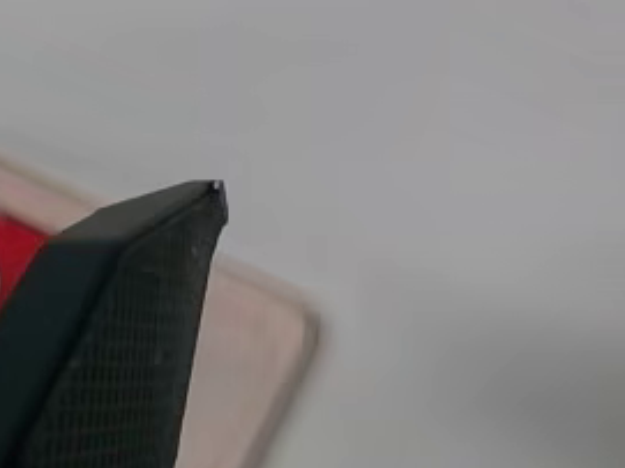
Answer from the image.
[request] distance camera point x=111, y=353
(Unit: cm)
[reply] 7.5cm or so.
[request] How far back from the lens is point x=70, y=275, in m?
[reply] It's roughly 0.076m from the lens.
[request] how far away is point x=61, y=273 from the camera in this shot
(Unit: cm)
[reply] It's 7.6cm away.
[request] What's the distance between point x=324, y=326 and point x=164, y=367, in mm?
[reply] Roughly 109mm.
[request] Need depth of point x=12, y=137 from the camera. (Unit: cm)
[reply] 23.8cm from the camera.
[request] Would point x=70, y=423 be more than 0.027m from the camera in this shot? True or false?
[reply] True
